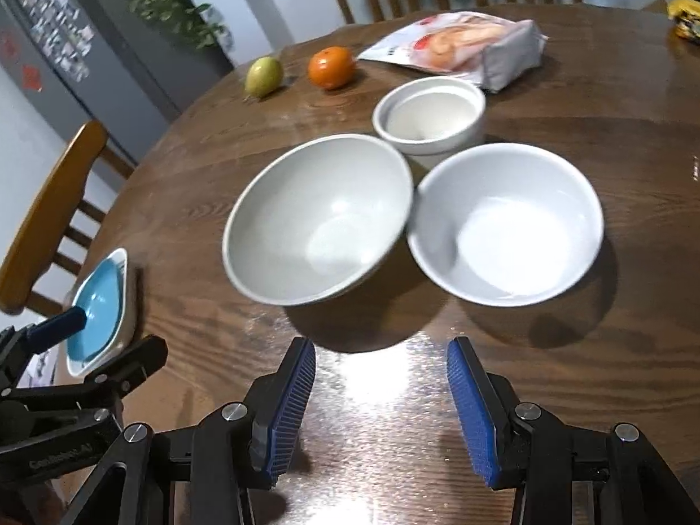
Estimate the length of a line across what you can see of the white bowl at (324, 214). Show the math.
True span ≈ 13.9 cm
Edge pixels: (235, 286), (399, 154)
Span in the image = √((399 - 235)² + (286 - 154)²) = 211 px
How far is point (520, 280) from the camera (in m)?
0.213
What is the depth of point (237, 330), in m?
0.265
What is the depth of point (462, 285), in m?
0.210
